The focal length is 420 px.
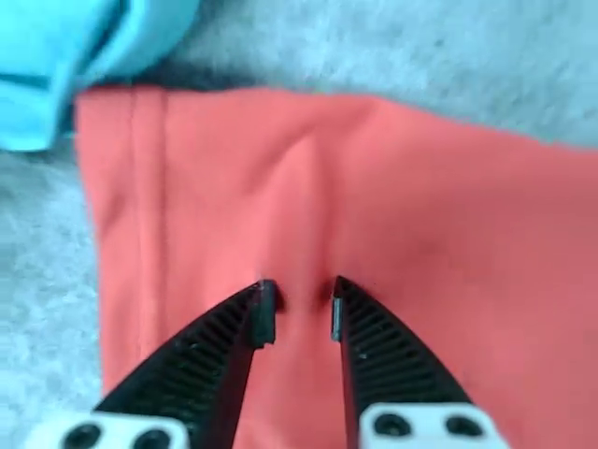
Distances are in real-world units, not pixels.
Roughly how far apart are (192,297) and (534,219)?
10.1 centimetres

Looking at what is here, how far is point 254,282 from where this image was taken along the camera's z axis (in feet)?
0.41

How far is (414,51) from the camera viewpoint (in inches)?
4.25

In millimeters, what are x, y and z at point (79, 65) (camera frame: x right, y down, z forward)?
(-48, -35, 98)

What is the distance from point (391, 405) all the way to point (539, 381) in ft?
0.27

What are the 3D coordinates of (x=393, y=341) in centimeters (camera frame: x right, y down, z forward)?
(2.4, 2.8, 9.7)

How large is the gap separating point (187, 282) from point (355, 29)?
8.3cm

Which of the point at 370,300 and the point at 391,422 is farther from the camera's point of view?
the point at 370,300

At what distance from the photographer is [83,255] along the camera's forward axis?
12.9 centimetres

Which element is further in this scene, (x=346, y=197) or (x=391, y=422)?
(x=346, y=197)

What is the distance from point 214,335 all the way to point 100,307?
4.9 centimetres

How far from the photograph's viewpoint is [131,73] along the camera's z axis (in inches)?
4.23

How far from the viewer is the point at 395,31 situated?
106 mm

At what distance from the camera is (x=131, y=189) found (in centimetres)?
11.6

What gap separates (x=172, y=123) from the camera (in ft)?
0.37

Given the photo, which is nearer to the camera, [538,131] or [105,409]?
[105,409]

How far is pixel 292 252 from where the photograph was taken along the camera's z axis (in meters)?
0.12

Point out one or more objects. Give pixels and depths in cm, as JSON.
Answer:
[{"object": "red shirt", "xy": [420, 235], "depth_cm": 12.2}, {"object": "light blue shirt", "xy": [56, 56], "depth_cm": 9.9}]
